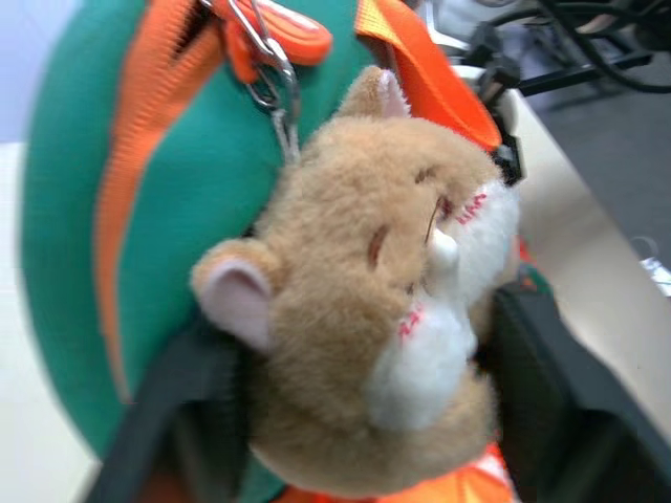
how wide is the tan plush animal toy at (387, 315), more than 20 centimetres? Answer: no
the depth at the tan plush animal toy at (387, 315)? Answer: 2.6 inches
